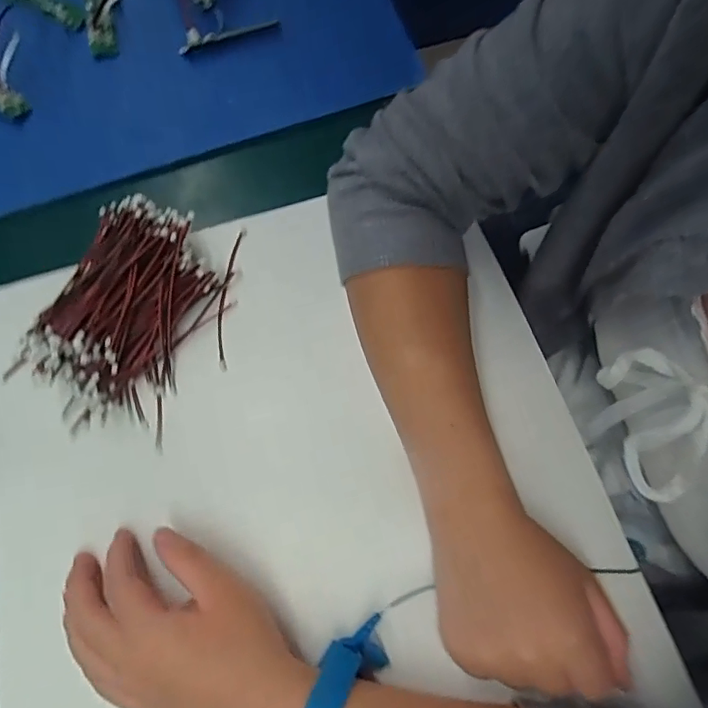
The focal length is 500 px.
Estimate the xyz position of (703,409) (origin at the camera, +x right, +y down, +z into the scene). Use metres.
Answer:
(0.155, 0.025, 0.223)

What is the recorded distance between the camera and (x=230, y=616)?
26.2 centimetres

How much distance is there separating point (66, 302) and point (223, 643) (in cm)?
23.3

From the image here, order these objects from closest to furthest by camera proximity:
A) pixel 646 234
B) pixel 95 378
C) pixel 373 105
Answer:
pixel 646 234
pixel 95 378
pixel 373 105

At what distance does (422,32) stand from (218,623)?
1.03 m

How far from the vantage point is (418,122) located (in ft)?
0.89

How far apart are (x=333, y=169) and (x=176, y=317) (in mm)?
145

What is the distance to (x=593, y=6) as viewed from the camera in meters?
0.21

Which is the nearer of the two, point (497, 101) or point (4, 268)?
point (497, 101)

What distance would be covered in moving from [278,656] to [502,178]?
11.00 inches

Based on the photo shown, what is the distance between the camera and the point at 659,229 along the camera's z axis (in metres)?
0.23

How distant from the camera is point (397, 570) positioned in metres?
0.33

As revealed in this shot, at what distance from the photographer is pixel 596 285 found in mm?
287

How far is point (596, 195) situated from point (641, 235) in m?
0.04

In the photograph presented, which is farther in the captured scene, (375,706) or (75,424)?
(75,424)

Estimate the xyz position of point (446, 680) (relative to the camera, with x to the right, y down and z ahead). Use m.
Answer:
(0.052, 0.183, 0.280)

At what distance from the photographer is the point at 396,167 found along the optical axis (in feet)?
0.93

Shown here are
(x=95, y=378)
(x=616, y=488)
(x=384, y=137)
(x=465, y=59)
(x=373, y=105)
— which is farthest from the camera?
(x=373, y=105)

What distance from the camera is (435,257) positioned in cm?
29.6

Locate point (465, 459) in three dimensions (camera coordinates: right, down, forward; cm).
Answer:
(6.1, 5.7, 27.3)

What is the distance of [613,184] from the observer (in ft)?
0.83

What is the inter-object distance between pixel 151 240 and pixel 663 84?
11.71 inches

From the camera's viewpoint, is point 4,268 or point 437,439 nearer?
point 437,439
